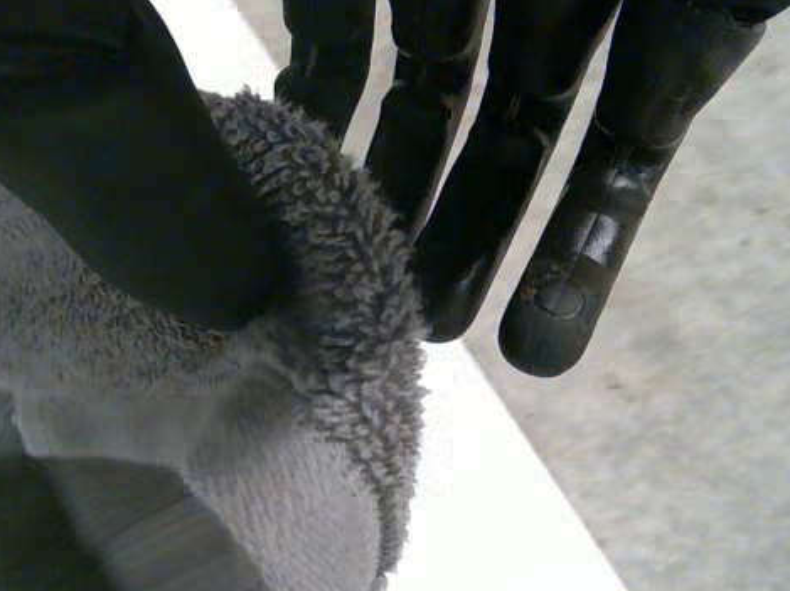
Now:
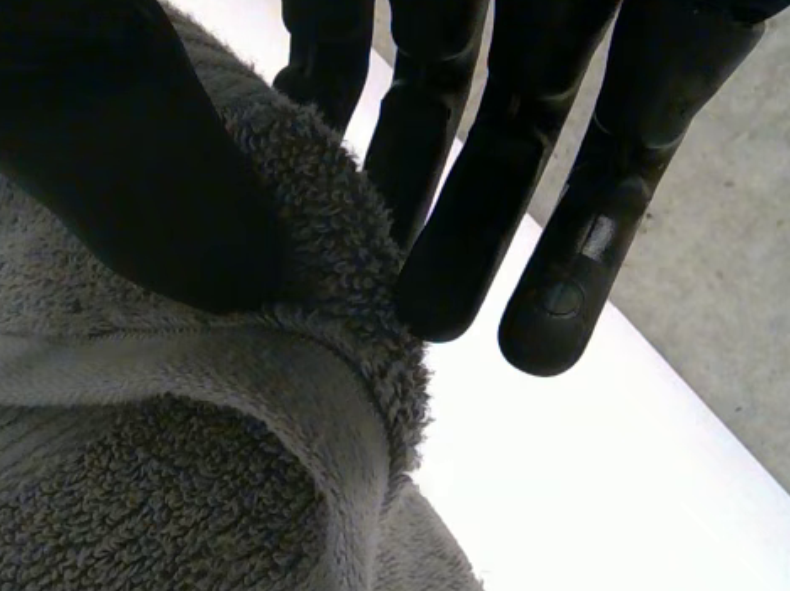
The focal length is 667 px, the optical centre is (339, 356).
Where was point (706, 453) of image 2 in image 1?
[488, 453]
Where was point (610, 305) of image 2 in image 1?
hidden
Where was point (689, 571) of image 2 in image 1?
[437, 556]
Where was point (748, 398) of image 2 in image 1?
[539, 406]
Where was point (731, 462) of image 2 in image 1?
[511, 462]
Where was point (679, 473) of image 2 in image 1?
[454, 469]
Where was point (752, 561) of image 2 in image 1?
[502, 550]
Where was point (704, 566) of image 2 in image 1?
[454, 552]
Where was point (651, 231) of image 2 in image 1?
hidden
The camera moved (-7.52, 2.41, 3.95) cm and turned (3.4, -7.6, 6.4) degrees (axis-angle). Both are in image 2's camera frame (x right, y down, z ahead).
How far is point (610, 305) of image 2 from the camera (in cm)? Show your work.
Match in image 1: hidden, so can't triangulate
Depth ~ 62.6 cm
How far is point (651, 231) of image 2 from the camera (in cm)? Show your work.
Match in image 1: hidden, so can't triangulate
Depth ~ 60.8 cm
